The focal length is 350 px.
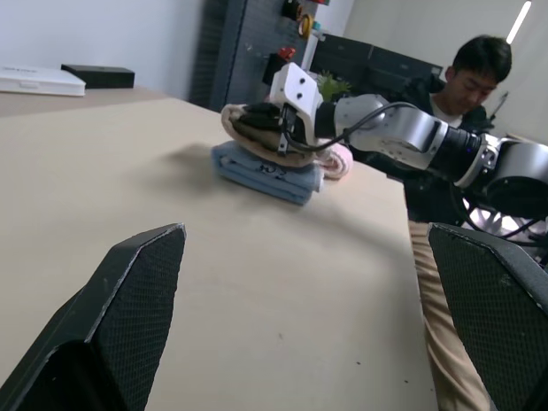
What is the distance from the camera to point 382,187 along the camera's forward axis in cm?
68.5

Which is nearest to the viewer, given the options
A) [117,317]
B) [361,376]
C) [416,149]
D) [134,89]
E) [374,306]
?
[117,317]

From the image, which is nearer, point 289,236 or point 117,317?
point 117,317

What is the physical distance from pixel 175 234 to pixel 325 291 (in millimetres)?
242

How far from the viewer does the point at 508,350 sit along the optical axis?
0.068 meters

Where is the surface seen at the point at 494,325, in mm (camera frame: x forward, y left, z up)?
(71, -46, -25)

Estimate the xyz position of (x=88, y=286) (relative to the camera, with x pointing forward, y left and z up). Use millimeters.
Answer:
(66, 36, -16)

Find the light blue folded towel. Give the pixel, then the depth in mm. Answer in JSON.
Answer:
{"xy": [261, 170], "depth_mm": 480}

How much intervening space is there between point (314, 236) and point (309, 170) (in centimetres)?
12.3

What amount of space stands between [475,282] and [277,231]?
320 millimetres

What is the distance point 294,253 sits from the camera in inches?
14.23

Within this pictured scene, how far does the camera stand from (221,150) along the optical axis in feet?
1.582

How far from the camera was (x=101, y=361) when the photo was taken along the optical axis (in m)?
0.058

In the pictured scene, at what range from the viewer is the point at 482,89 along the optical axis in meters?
1.018

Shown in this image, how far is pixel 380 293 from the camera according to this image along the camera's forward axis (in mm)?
341

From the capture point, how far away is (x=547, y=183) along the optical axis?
343 millimetres

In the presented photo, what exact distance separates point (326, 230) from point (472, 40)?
3.054 ft

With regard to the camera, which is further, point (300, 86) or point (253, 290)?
point (300, 86)
